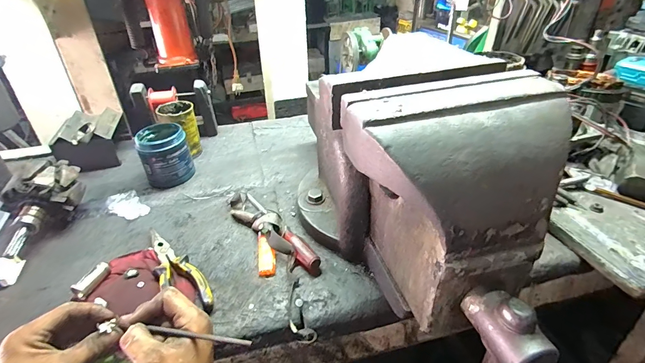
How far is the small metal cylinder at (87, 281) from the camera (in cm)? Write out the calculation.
Endpoints: (72, 297), (110, 266)
Real size ≈ 6.7 cm
Apparent size = √((110 − 72)² + (297 − 266)²) = 49 px
Focal length ≈ 330 px
Depth = focal length × real size / apparent size = 330 × 6.7 / 49 = 45.1 cm
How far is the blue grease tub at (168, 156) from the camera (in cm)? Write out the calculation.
Endpoints: (154, 124), (175, 186)
Real size ≈ 13.2 cm
Apparent size = √((175 − 154)² + (186 − 124)²) = 65 px
Depth = focal length × real size / apparent size = 330 × 13.2 / 65 = 67.0 cm
